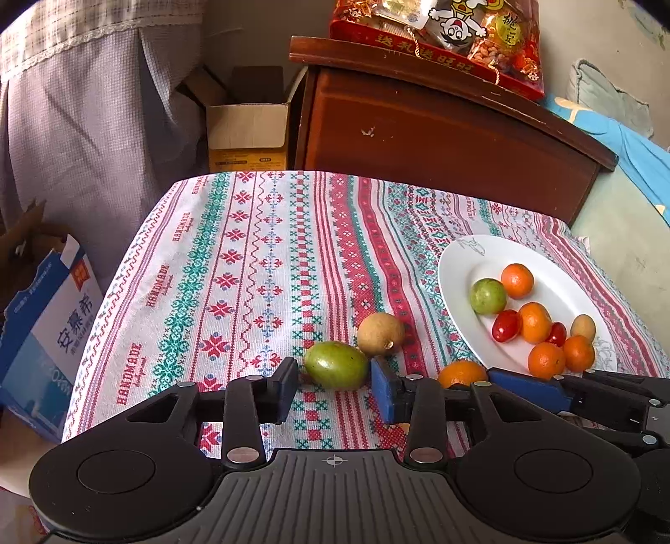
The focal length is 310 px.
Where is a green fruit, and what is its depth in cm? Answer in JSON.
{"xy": [336, 365], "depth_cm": 15.6}
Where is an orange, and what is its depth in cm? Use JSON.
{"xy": [545, 357], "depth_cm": 17.8}
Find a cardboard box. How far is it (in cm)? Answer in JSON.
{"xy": [247, 137], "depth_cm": 42.0}
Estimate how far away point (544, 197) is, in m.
0.381
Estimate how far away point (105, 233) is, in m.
0.380
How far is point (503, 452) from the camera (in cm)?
5.6
